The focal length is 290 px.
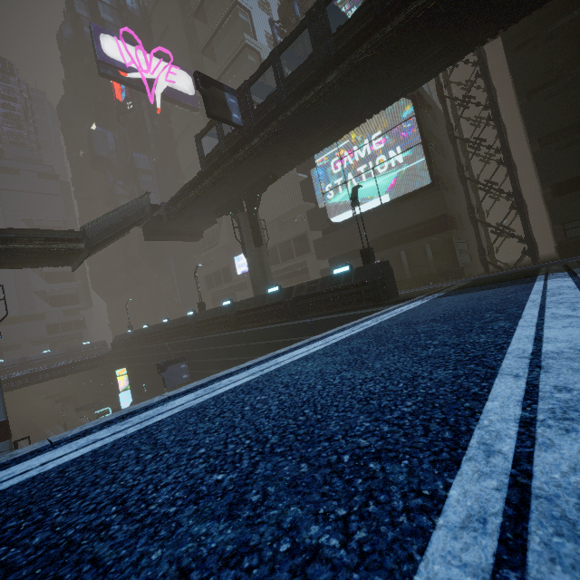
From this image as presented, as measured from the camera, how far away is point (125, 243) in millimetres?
62844

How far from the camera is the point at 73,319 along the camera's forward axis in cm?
7375

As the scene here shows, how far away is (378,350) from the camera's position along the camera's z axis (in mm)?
3975

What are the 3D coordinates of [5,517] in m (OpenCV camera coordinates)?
(-1.71, 1.37, 1.75)

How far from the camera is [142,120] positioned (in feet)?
190

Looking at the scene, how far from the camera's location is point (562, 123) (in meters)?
16.6

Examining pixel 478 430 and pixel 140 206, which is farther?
pixel 140 206

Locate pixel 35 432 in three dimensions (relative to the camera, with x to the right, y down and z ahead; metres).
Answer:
(-47.53, 26.69, 54.22)

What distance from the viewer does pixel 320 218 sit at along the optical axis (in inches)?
1092

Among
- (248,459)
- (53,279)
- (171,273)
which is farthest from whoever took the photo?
(53,279)

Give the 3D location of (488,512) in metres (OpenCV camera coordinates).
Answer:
(0.70, 0.79, 1.03)

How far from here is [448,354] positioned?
9.97ft

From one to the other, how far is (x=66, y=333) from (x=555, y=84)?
9290 centimetres

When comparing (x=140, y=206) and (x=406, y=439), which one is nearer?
(x=406, y=439)

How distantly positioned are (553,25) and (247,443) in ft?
89.8

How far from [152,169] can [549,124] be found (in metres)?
60.5

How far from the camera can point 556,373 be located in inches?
79.4

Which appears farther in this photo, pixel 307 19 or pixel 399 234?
pixel 399 234

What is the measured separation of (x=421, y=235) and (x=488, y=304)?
62.7 ft

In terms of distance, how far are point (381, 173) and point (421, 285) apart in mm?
9443

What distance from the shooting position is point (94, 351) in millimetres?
54219

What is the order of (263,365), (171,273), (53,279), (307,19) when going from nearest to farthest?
(263,365), (307,19), (171,273), (53,279)

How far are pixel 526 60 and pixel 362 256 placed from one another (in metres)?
15.1
